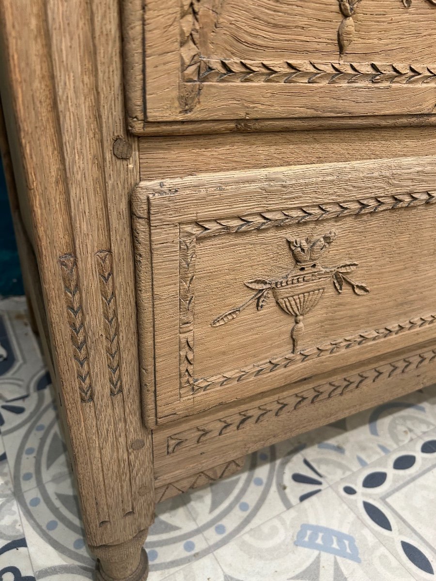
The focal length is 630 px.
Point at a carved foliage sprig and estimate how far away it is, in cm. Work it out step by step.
Pixel: (297, 279)
Edges: (211, 323), (354, 262)
Span in the image = √((354 - 211)² + (323 - 262)²) = 155 px
True span ≈ 15.5 cm
Depth = focal length · true span / span in the image = 630 · 15.5 / 155 = 63.0 cm
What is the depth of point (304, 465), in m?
0.944
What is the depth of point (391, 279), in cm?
70.0
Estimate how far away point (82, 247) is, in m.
0.536
